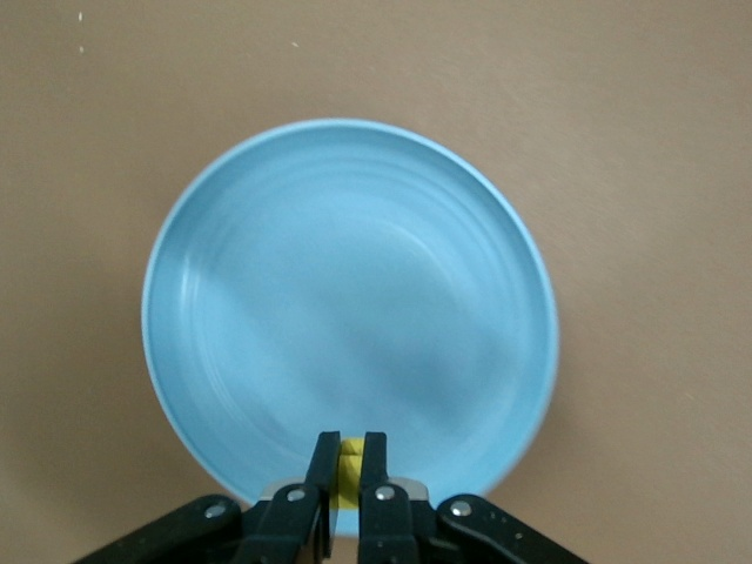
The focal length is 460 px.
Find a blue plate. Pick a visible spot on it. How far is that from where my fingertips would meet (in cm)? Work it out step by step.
Where the fingertips would meet: at (351, 459), depth ≈ 16.4 cm
Blue plate: at (346, 282), depth ≈ 22.7 cm
Ahead = object depth − fingertip depth = 22.7 − 16.4 = 6.3 cm
Right of the fingertips ≈ -0.6 cm
Down from the fingertips ≈ -6.4 cm
Straight-line distance = √(ahead² + right² + down²) = √(6.3² + (-0.6)² + (-6.4)²) = 9.0 cm
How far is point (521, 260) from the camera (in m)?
0.20
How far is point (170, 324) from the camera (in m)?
0.23
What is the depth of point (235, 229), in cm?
22.6
